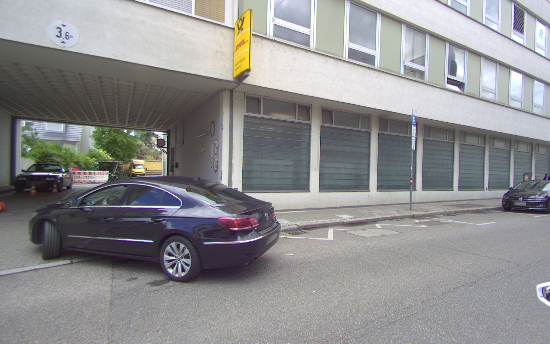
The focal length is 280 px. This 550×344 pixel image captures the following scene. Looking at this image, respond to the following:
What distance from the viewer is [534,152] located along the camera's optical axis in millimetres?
21842

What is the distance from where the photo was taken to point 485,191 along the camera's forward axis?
59.9 ft

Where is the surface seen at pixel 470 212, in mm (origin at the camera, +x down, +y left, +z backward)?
(1526, -8017, -11688)

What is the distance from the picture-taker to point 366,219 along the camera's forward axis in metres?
9.52

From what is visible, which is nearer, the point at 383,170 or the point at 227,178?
the point at 227,178

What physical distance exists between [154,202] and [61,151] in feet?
82.7

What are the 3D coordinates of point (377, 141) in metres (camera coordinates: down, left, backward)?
(-1.50, -4.75, -13.41)

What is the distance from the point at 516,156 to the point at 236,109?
21.6 m

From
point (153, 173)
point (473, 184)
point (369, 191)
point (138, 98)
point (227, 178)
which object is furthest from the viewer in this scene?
point (153, 173)

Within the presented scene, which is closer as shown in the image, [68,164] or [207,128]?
[207,128]

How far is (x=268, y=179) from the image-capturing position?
10.7 meters

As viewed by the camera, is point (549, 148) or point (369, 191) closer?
point (369, 191)

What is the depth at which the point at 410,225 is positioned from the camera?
8.49 metres

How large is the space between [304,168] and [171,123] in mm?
10454

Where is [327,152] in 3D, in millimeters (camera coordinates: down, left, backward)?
(-870, -2150, -11946)

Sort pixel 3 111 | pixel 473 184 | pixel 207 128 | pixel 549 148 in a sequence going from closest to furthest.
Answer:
pixel 207 128 < pixel 3 111 < pixel 473 184 < pixel 549 148

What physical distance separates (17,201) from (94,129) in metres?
37.3

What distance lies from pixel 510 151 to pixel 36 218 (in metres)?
25.7

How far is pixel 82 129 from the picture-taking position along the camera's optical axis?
4292 centimetres

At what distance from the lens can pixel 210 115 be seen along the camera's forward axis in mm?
10700

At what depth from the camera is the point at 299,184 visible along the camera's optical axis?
37.1 feet

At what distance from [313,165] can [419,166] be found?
22.5 ft

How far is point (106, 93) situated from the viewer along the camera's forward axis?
11052 millimetres
